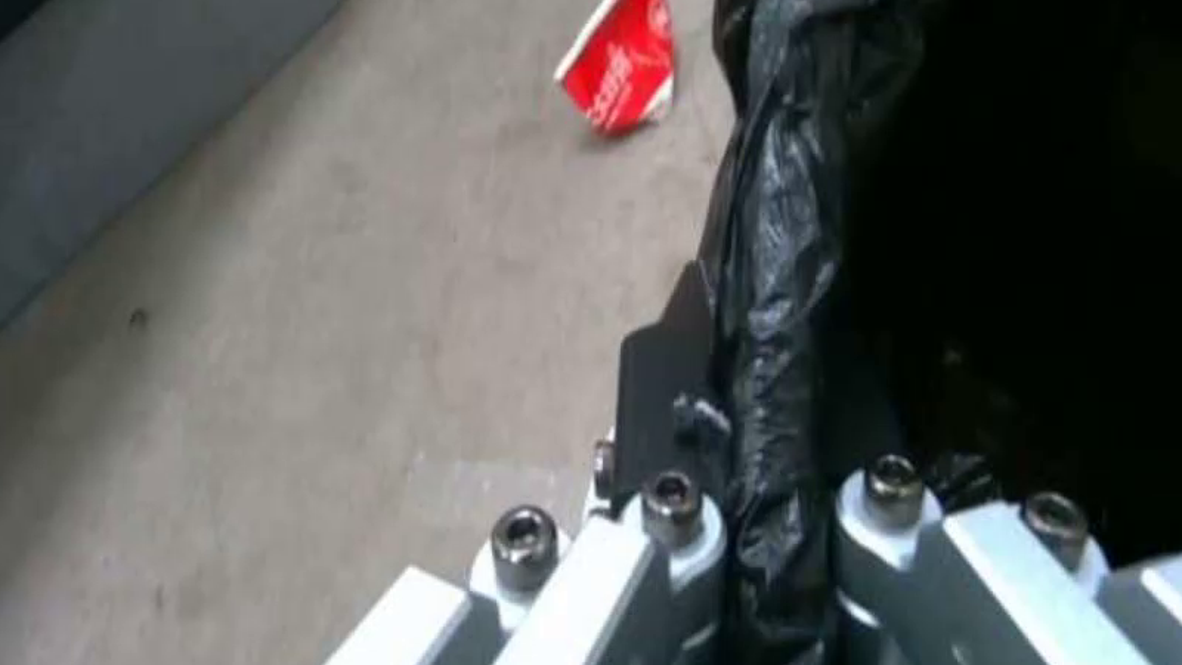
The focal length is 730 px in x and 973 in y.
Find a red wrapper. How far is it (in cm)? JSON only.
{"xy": [616, 70], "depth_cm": 69.2}
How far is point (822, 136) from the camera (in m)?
0.12
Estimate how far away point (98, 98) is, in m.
0.70
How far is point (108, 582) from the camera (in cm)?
51.7
